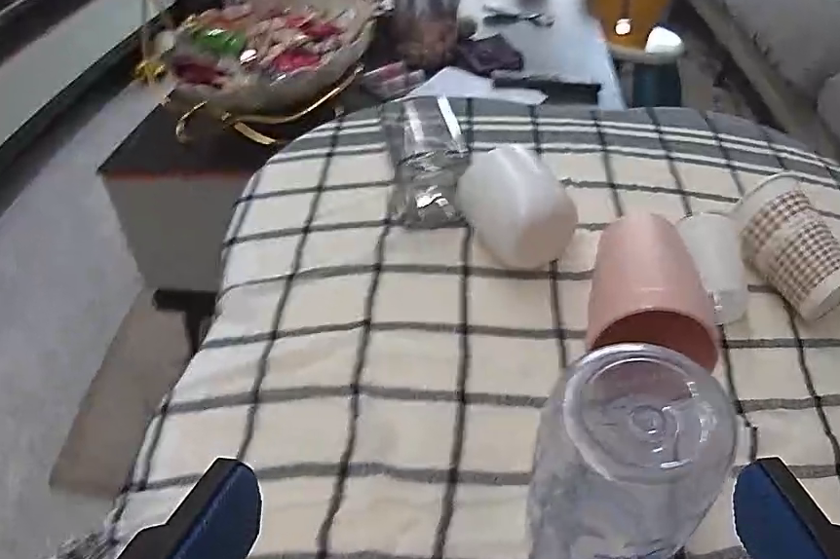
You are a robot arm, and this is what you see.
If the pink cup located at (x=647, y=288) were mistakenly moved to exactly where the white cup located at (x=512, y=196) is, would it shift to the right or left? left
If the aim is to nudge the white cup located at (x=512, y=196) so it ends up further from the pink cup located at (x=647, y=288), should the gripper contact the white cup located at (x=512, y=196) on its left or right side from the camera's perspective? right
